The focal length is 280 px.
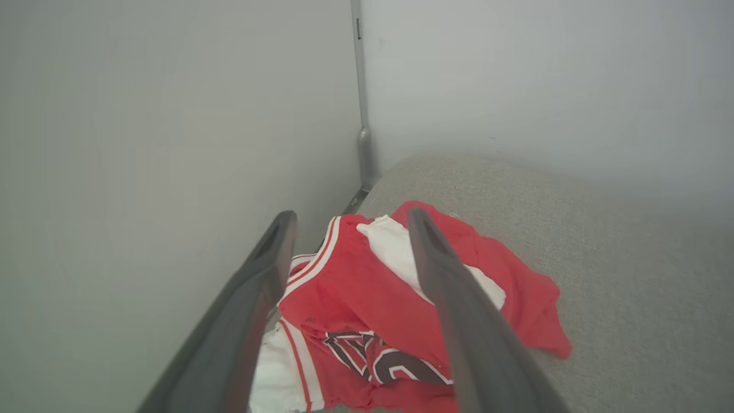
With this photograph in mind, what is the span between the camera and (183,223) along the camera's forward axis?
1.072ft

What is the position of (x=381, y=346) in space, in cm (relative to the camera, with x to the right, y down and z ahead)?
(1.2, 11.2, 20.9)

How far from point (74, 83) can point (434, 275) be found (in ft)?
0.959

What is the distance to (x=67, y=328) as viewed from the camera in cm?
25.0

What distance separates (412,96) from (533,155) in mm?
258

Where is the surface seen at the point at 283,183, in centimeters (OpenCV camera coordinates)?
(-13.6, -2.4, 46.7)

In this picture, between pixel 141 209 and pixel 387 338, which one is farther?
pixel 141 209

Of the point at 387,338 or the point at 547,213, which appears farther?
the point at 547,213

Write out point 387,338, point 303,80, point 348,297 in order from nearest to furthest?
point 387,338, point 348,297, point 303,80

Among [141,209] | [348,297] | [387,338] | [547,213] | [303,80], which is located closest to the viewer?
[387,338]

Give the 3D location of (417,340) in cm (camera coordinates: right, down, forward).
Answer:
(3.8, 10.4, 20.2)

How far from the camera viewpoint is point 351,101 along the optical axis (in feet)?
1.865

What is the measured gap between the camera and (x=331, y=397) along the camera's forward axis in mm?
226

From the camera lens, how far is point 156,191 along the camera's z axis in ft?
0.941

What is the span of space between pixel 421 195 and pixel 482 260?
0.448 feet

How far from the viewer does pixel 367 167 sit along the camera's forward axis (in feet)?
2.458

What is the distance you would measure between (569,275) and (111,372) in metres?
0.513

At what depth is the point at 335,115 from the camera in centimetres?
53.3

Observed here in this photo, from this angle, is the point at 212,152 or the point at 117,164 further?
the point at 212,152

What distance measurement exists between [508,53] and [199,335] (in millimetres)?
513

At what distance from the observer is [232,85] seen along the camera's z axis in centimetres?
32.4

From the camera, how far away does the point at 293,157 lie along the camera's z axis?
466 millimetres

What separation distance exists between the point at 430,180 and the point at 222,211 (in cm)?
28.2
